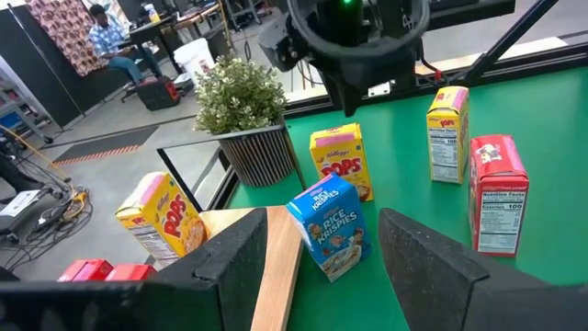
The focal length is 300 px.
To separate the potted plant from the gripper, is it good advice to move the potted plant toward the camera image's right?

no

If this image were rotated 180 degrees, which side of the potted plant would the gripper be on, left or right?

left

